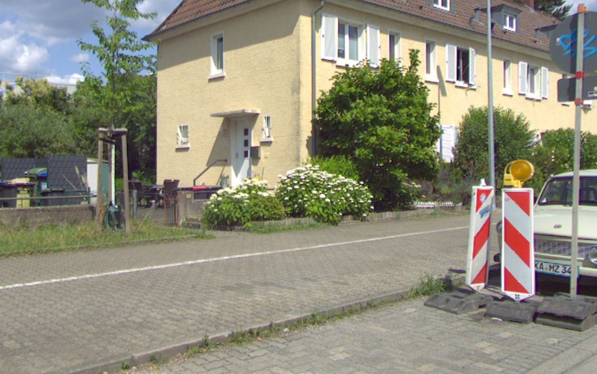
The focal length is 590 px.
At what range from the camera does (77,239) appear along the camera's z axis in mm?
9456

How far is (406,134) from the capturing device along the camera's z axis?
15.8 m

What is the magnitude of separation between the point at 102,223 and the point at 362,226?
571 centimetres

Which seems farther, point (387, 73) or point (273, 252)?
point (387, 73)

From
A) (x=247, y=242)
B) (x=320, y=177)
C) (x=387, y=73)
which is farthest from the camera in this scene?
(x=387, y=73)

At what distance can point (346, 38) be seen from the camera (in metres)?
18.6

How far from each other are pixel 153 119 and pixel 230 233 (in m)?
15.6

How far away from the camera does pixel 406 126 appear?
15.2 m

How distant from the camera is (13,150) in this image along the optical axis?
2256cm

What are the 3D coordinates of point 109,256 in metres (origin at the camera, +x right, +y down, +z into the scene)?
(-2.71, 0.97, 8.19)

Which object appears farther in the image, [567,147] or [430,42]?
[567,147]

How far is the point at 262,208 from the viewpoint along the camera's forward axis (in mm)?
12395

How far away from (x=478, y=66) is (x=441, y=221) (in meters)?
10.8

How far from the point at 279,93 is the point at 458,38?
8.73m

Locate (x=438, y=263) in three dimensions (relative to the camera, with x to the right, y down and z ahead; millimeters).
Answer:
(1919, 1017, 8756)

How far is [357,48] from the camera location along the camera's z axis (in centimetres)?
1916

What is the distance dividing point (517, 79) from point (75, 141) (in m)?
19.8

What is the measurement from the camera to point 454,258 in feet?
30.2

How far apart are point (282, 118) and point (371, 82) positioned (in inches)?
110

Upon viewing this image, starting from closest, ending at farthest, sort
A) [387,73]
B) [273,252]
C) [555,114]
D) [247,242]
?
[273,252] → [247,242] → [387,73] → [555,114]

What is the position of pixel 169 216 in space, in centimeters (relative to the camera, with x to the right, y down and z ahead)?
(-320, 72, 1429)

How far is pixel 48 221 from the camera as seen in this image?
36.9 feet

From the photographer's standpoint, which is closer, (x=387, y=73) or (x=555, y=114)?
(x=387, y=73)
